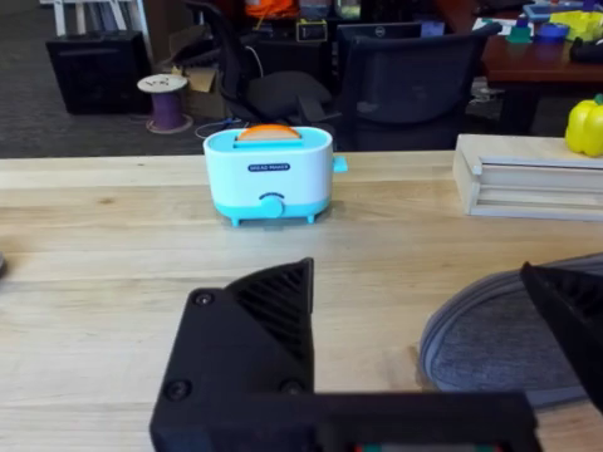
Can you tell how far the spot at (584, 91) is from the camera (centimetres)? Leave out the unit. 132.8
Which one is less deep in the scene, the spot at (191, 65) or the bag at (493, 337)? bag at (493, 337)
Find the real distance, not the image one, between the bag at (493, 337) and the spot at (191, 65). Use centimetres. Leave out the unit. 285.3
